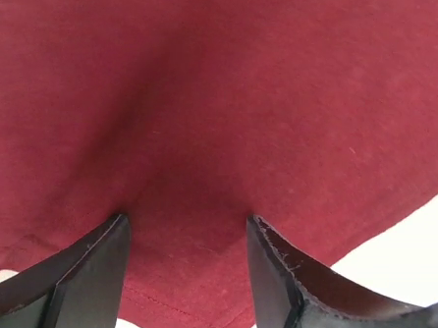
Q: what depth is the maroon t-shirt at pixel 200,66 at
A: 4.8 inches
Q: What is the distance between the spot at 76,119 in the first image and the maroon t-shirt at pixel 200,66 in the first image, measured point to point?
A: 1.8 inches
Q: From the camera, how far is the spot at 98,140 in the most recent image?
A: 5.2 inches
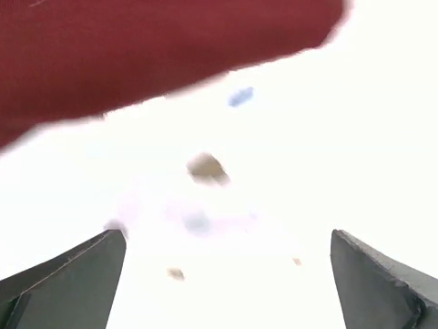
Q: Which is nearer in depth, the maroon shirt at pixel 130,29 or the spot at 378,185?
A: The maroon shirt at pixel 130,29
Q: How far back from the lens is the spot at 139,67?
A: 6.6 inches
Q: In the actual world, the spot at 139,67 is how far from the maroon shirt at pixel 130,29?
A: 0.7 inches
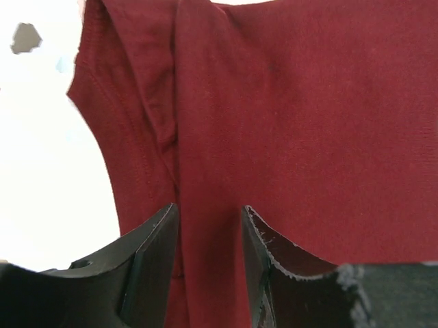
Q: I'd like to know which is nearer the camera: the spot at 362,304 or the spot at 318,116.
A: The spot at 362,304
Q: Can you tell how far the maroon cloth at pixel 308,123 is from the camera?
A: 6.2 inches
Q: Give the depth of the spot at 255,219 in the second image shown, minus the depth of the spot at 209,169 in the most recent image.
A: 1.1 inches
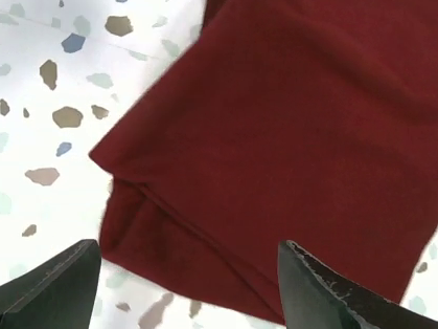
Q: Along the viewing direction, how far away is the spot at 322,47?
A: 10.1 inches
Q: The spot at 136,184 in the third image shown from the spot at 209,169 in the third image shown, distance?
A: 1.9 inches
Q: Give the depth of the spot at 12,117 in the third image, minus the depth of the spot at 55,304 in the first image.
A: 3.2 inches
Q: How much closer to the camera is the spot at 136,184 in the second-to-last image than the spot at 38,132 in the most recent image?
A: 3.6 inches
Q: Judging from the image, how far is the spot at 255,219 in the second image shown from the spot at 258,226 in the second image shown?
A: 0.2 inches
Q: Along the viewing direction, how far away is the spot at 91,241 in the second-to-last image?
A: 6.5 inches
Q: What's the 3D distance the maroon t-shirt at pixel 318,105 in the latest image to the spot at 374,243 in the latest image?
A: 3.8 inches
